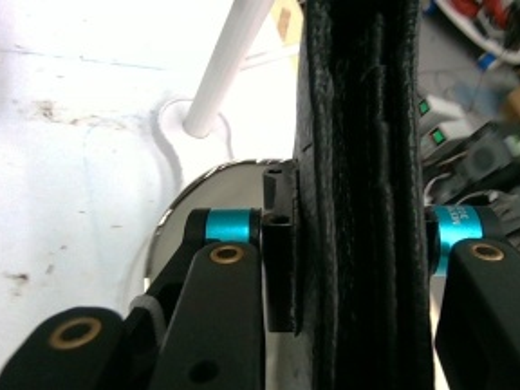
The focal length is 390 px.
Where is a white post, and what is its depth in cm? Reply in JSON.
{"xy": [242, 18], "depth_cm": 22.1}
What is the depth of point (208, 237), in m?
0.088
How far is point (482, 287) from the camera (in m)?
0.065
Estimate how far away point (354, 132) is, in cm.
7.2
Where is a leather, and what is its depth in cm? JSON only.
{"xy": [358, 360], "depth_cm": 7.0}
